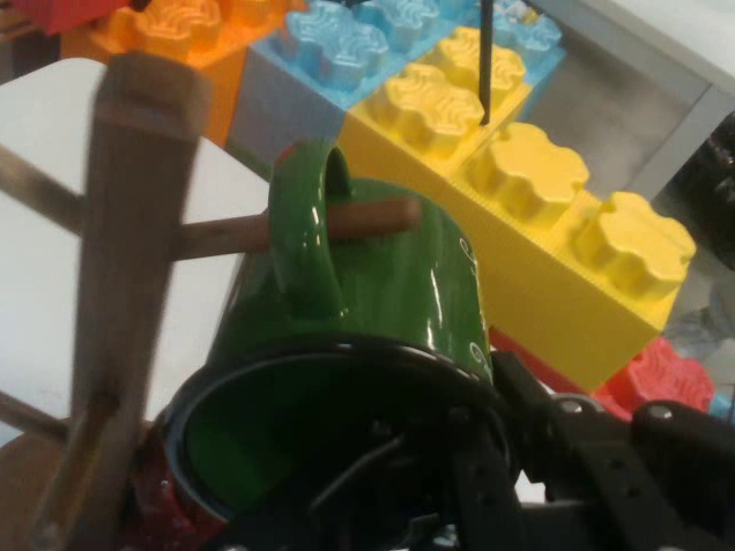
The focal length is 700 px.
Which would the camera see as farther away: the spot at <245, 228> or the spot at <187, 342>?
the spot at <187, 342>
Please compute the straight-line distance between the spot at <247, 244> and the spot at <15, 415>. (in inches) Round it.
~5 inches
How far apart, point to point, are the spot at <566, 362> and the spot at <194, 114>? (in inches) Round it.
~32 inches
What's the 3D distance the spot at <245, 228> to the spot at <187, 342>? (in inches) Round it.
~12 inches
